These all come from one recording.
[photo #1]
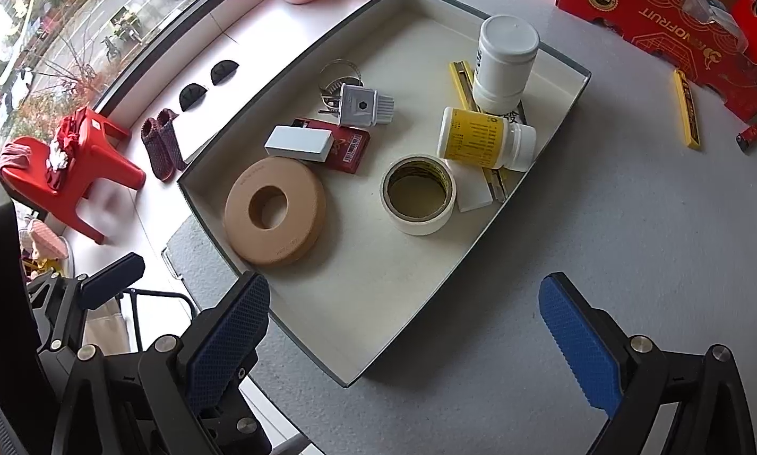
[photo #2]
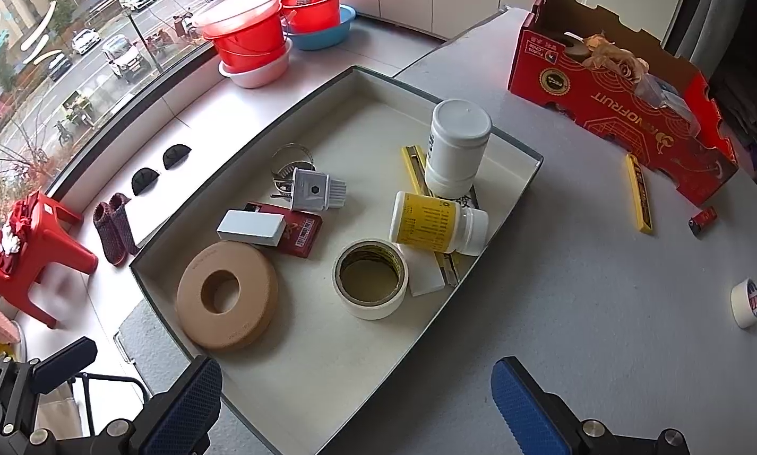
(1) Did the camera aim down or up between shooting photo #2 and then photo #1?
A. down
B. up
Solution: A
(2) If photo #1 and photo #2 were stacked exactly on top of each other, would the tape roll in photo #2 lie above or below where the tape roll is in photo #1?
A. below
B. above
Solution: A
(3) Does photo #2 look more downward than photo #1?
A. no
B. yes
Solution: A
